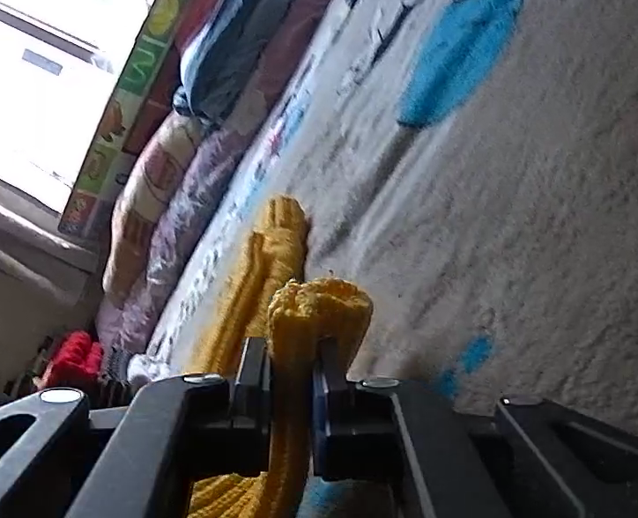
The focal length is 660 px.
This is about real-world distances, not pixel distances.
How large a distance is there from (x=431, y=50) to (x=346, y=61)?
0.275 m

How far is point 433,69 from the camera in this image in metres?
0.257

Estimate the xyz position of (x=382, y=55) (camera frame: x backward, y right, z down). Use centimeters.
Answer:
(-40.3, 4.1, -12.9)

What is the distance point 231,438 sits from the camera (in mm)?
94

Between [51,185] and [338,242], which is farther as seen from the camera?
[51,185]

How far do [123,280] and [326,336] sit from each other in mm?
1654

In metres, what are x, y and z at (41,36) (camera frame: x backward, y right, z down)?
(-1.842, -0.865, -0.684)

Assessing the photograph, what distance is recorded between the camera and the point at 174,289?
1515 millimetres

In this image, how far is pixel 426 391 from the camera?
0.318ft

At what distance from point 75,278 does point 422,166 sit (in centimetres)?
197.6

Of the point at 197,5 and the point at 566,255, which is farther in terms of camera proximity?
the point at 197,5

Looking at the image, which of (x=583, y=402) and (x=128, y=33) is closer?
(x=583, y=402)

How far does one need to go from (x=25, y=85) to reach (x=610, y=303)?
214.7 centimetres

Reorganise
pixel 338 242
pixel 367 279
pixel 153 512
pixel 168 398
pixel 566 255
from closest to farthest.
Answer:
pixel 153 512, pixel 168 398, pixel 566 255, pixel 367 279, pixel 338 242

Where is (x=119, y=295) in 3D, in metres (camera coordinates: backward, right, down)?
(-1.723, -0.536, 0.104)

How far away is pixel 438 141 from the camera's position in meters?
0.215

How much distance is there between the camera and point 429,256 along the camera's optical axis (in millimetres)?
179

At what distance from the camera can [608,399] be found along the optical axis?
3.83 inches

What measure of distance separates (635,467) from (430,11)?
29.2cm

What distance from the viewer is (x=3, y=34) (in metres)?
1.842

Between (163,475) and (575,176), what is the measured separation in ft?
0.316

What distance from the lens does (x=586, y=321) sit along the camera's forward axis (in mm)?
105

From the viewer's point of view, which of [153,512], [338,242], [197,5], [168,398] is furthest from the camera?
[197,5]
